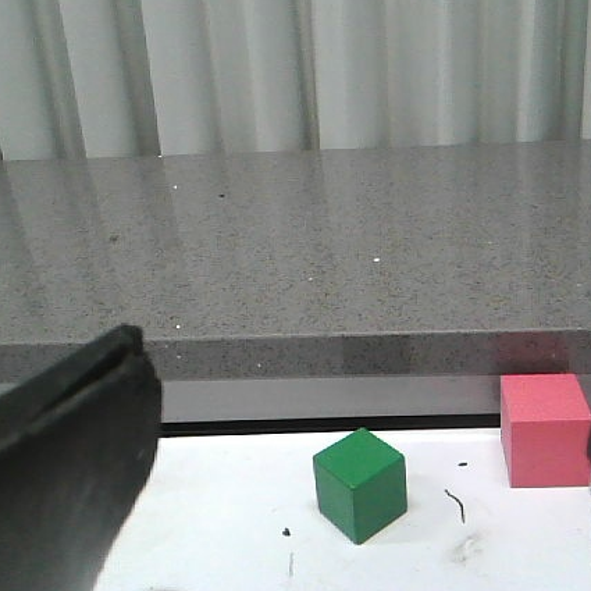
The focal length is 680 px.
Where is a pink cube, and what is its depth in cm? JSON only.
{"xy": [547, 416], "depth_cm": 50.1}
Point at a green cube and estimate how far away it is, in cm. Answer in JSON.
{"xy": [358, 472], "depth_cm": 47.2}
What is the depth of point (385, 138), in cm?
119.5
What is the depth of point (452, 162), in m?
1.06
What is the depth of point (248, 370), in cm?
57.8
